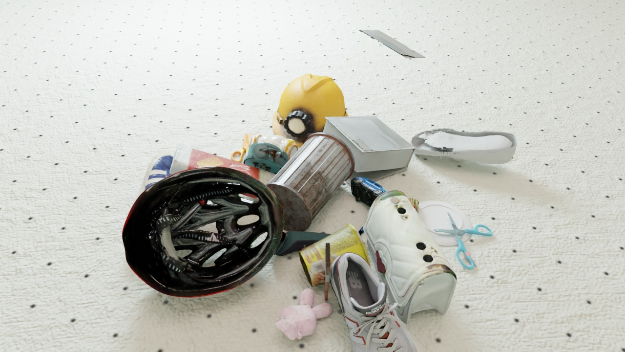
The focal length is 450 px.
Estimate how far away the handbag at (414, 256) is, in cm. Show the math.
Edges: (377, 197), (442, 314)
True size across the line of sight ~ 23.6 cm
Size in the image = sqrt((442 - 377)**2 + (314 - 197)**2) = 134 px
Depth = focal length * true size / size in the image = 450 * 23.6 / 134 = 79.3 cm
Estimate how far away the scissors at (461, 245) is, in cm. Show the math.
Edges: (447, 212), (489, 236)
True size across the line of sight ~ 9.7 cm
Size in the image = sqrt((489 - 447)**2 + (236 - 212)**2) = 48 px
Depth = focal length * true size / size in the image = 450 * 9.7 / 48 = 90.9 cm
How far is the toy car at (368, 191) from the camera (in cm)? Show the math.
Edges: (351, 179), (373, 202)
True size across the line of sight ~ 6.8 cm
Size in the image = sqrt((373 - 351)**2 + (202 - 179)**2) = 32 px
Depth = focal length * true size / size in the image = 450 * 6.8 / 32 = 95.6 cm
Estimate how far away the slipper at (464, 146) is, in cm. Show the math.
Edges: (411, 142), (515, 149)
True size across the line of sight ~ 25.7 cm
Size in the image = sqrt((515 - 411)**2 + (149 - 142)**2) = 104 px
Depth = focal length * true size / size in the image = 450 * 25.7 / 104 = 111.2 cm
